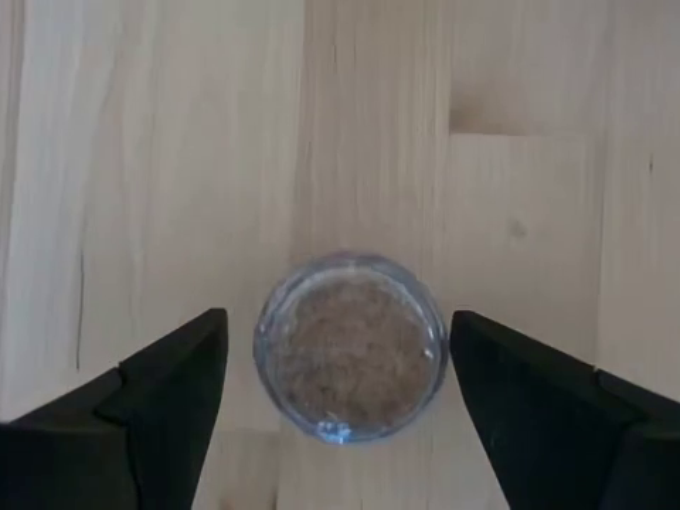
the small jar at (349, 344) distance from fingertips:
20mm
